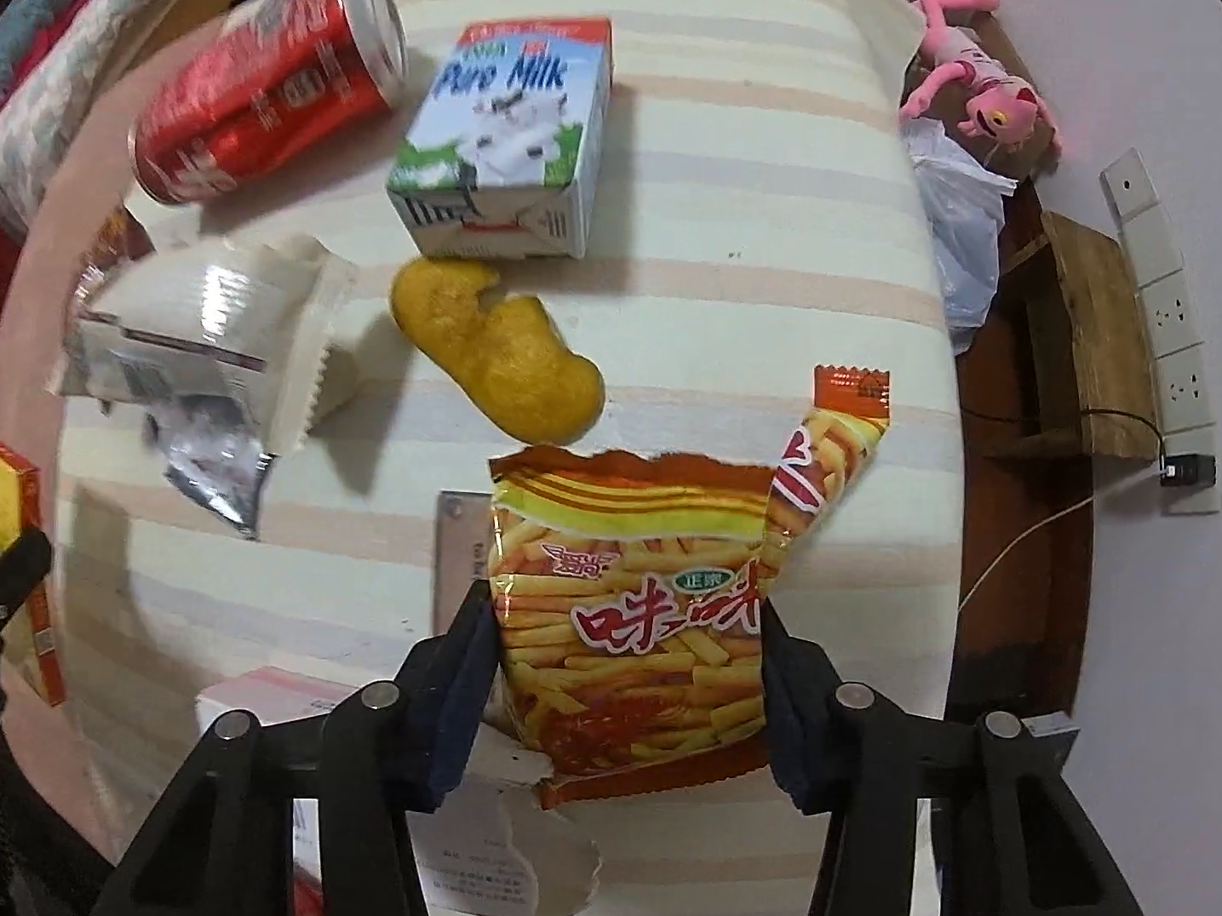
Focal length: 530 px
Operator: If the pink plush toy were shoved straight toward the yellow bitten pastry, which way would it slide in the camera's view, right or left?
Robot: Left.
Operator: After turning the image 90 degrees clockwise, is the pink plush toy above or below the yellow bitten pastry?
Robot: Below.
